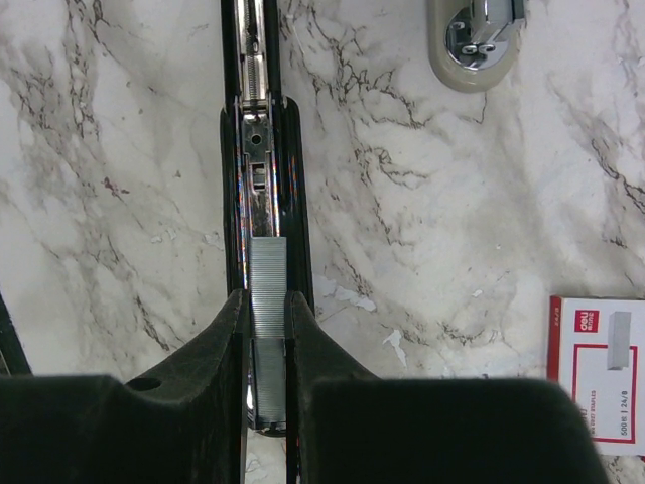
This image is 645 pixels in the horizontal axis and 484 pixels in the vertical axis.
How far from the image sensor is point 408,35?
8.18 inches

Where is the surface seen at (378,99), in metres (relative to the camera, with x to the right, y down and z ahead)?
(0.026, -0.067, 0.208)

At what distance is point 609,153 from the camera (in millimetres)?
210

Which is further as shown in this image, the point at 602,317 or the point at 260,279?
the point at 602,317

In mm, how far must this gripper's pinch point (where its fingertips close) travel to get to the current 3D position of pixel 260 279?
10

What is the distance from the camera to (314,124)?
20.8 cm

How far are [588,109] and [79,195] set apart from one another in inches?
9.63

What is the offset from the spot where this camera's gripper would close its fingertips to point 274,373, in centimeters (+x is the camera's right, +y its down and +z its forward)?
(0.1, 2.6, 0.1)

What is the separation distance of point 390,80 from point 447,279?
9.7 centimetres

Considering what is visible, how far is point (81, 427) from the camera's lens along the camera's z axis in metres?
0.032

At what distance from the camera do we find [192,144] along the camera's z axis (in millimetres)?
207

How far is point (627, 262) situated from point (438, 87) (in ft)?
0.388

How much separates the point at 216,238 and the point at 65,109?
0.100 m

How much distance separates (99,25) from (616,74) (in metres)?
0.245

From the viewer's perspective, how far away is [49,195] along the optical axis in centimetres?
20.7

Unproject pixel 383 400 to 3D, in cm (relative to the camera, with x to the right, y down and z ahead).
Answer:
(0.5, 1.2, 3.3)

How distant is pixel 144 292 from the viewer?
20.8 cm

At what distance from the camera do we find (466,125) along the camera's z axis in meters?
0.209

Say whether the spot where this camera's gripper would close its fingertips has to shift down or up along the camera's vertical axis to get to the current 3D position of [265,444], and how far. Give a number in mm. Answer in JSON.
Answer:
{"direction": "down", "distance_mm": 78}

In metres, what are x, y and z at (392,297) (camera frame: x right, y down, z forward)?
(0.033, 0.026, 0.209)

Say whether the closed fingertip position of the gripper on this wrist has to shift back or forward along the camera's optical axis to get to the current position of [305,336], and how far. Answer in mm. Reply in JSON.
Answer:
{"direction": "back", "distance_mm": 48}

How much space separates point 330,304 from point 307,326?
0.333 feet

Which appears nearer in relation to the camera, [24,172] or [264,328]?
[264,328]

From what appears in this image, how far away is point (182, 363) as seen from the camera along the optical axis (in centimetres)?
8.3
